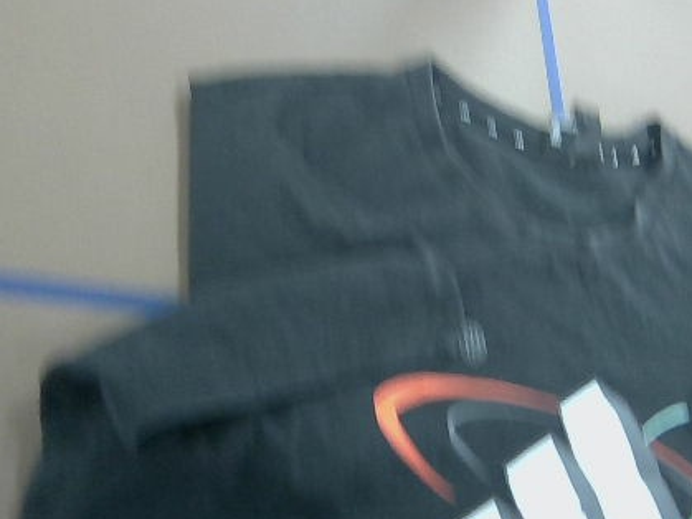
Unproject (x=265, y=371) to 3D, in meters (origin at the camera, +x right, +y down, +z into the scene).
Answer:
(-0.038, 0.052, 0.364)

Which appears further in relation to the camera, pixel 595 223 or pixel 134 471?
pixel 595 223

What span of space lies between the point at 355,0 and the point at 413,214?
0.155m

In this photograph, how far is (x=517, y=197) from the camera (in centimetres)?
46.5

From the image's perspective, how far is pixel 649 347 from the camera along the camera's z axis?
45.7cm

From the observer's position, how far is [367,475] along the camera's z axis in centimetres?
36.5

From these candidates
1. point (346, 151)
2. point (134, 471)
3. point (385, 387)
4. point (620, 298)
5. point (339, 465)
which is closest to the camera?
point (134, 471)

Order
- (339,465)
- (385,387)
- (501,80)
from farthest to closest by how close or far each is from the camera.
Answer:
1. (501,80)
2. (385,387)
3. (339,465)

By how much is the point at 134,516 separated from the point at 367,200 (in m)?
0.198

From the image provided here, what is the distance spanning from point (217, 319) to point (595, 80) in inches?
13.28

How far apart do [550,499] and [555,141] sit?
22.8 centimetres

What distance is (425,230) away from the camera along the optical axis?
0.431m

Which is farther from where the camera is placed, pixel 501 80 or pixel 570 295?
pixel 501 80

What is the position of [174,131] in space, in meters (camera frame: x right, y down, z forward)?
(-0.090, -0.067, 0.409)

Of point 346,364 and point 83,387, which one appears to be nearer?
point 83,387

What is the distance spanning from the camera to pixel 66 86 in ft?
1.305

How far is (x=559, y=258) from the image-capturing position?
0.458 meters

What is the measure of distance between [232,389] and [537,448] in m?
0.166

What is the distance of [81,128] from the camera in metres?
0.391

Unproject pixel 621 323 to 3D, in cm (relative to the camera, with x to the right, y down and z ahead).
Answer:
(16.6, 3.8, 45.7)

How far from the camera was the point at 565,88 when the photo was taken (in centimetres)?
52.9

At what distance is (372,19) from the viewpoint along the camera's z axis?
0.490 meters

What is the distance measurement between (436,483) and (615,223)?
21.5cm
